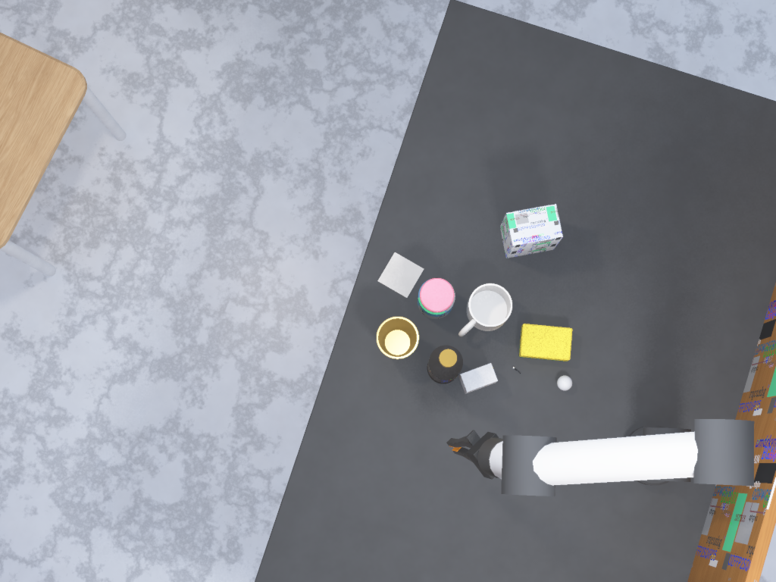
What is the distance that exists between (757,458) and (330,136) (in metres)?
1.498

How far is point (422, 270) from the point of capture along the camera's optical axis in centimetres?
247.5

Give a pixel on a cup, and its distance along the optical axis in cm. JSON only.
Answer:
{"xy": [397, 337], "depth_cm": 245.8}

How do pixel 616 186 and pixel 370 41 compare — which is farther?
pixel 370 41

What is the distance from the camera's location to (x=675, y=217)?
97.97 inches

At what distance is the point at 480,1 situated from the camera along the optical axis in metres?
3.350

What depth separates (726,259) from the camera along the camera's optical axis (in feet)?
8.129

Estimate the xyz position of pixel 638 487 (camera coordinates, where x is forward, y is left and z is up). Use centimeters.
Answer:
(242.4, -46.0, -36.1)

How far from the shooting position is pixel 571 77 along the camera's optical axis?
2.525 meters

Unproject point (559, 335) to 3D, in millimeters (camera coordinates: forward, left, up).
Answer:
(2424, -315, -81)

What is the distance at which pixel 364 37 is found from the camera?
3339 millimetres

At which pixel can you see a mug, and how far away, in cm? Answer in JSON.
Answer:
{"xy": [487, 308], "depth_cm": 246.4}

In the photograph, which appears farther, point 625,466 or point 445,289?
point 445,289

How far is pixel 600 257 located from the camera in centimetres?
247.9

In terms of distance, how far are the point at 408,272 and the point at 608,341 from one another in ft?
1.298

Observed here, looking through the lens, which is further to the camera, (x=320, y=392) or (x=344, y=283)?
(x=344, y=283)

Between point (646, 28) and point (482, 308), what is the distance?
1.215 m

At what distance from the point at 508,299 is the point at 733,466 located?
688 mm

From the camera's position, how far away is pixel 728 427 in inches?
71.80
